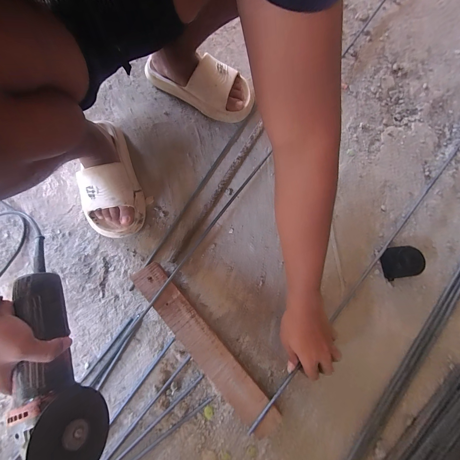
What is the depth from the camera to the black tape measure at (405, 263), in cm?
46.9
